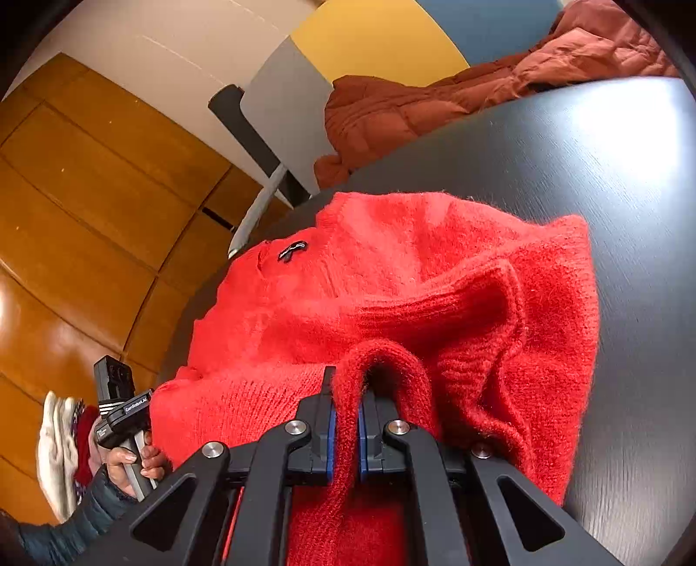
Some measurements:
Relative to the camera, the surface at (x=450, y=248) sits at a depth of 13.3 centimetres.
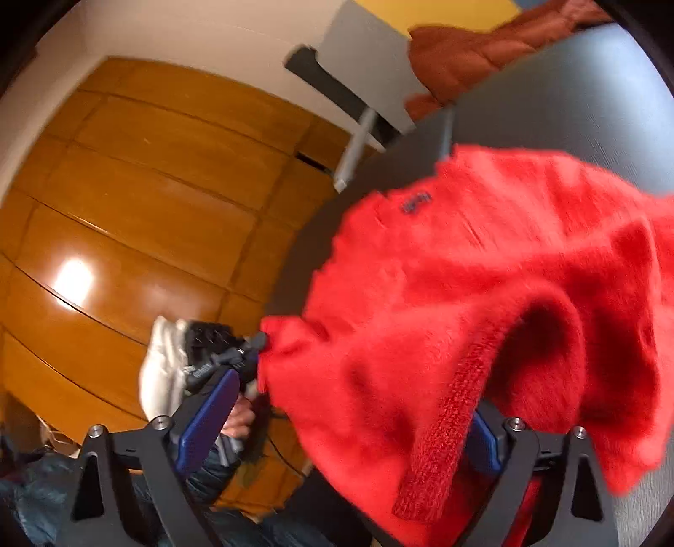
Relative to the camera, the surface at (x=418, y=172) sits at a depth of 32.1 centimetres.
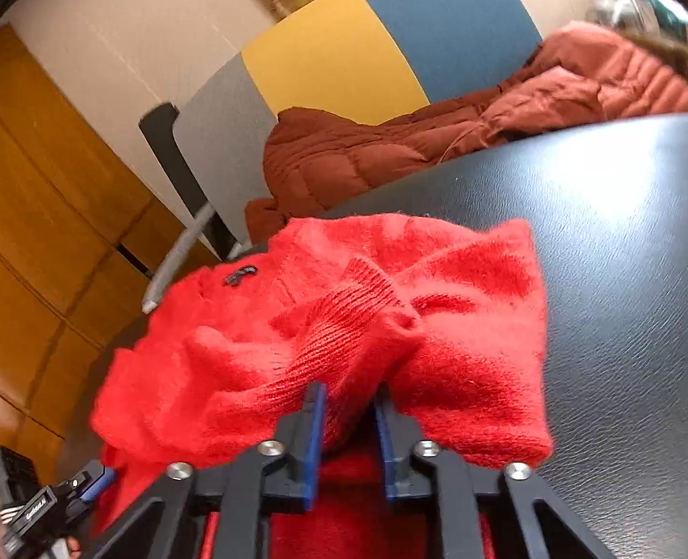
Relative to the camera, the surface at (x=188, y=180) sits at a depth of 100.2 centimetres.
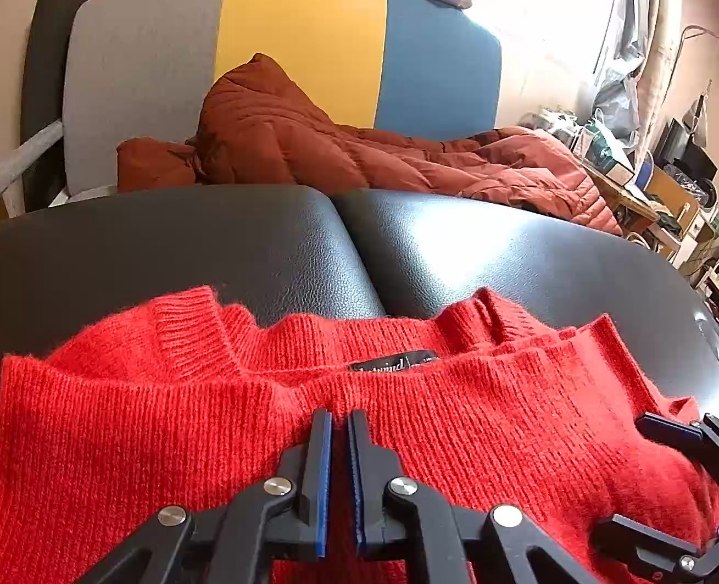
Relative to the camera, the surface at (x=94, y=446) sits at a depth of 8.1 centimetres.
